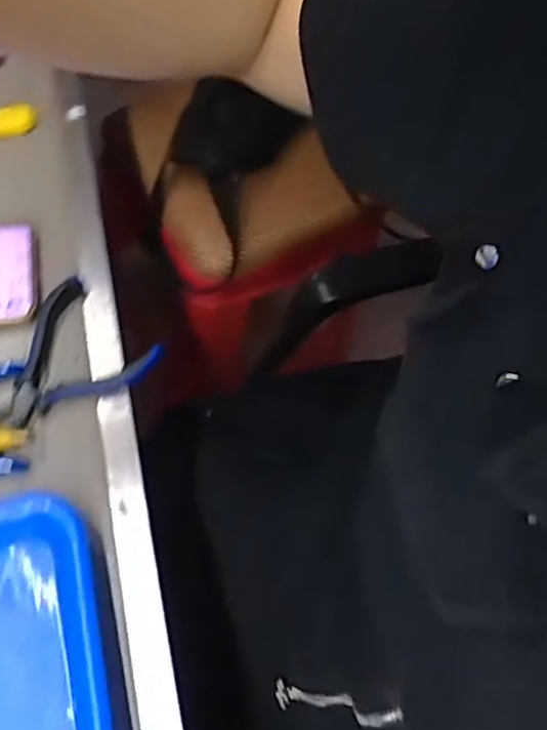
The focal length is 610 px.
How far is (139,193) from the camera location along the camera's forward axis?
26.93 inches

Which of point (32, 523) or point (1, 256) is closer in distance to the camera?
point (32, 523)

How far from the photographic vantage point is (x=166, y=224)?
703 mm

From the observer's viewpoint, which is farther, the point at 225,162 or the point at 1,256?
the point at 225,162

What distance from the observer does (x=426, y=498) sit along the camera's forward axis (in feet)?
0.715

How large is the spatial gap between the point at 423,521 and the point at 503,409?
4.6 centimetres

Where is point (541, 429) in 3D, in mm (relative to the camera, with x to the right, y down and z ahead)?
(76, 16, 195)

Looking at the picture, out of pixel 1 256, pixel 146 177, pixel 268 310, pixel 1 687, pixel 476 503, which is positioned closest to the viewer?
pixel 476 503

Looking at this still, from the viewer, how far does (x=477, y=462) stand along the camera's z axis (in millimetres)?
207

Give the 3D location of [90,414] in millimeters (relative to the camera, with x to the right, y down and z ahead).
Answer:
(-113, 28, 365)

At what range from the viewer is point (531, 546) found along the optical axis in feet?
0.643

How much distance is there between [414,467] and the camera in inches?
8.74

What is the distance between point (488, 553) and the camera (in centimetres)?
20.4

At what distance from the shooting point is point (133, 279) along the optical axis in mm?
713

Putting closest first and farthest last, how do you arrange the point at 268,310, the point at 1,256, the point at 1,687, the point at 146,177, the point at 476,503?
1. the point at 476,503
2. the point at 1,687
3. the point at 1,256
4. the point at 146,177
5. the point at 268,310

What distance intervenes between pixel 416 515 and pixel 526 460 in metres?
0.041

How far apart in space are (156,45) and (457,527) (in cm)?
22.4

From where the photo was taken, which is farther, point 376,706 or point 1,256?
point 1,256

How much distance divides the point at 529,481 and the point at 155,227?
1.916 ft

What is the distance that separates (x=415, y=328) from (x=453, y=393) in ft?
0.082

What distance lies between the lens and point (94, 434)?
36.1 centimetres

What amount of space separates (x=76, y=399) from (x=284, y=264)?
393 millimetres

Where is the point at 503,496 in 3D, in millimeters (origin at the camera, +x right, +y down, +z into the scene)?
(66, 37, 201)
